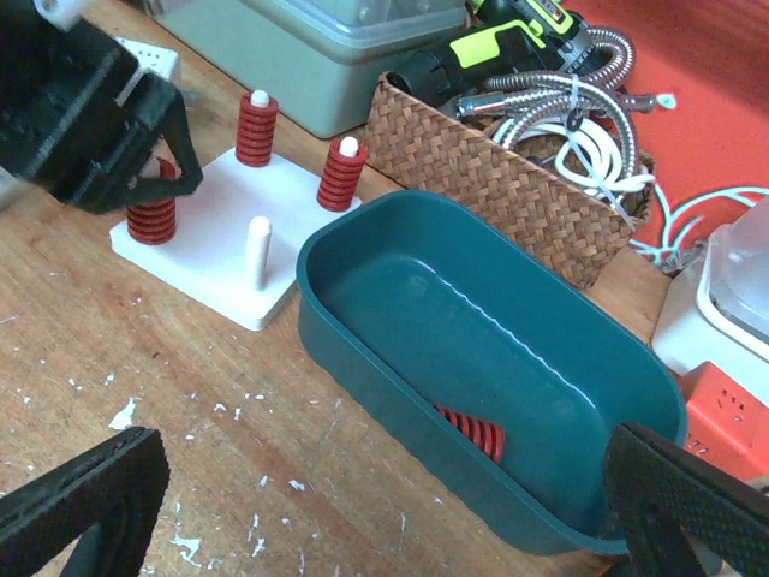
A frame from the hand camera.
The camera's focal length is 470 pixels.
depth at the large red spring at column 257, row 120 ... 36.1 cm
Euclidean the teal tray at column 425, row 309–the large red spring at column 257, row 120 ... 19.6 cm
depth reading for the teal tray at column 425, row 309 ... 36.2 cm
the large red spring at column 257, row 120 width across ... 2.8 cm
